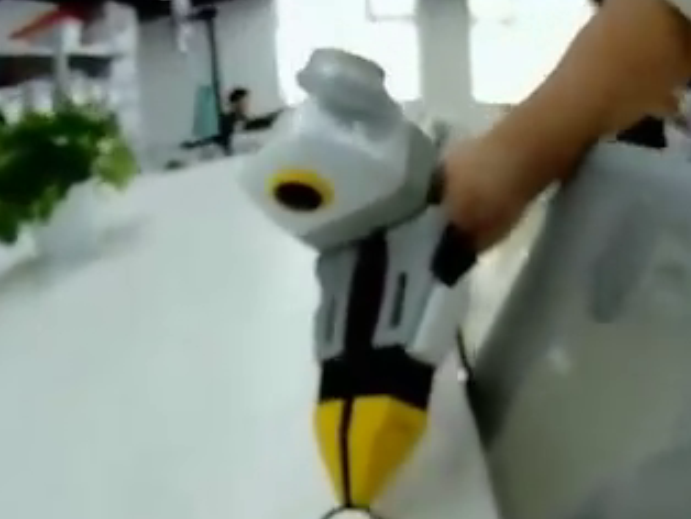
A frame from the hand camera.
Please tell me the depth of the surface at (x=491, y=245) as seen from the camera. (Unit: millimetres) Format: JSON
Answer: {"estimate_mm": 267}
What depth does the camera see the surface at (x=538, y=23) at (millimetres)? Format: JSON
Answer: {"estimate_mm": 4464}
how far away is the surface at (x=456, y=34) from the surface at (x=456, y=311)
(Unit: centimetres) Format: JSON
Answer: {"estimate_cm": 519.0}
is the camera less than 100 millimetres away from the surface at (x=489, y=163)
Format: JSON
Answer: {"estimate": false}
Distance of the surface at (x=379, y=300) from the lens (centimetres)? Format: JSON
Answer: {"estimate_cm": 22.9}
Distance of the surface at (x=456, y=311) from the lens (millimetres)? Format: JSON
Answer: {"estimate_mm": 192}
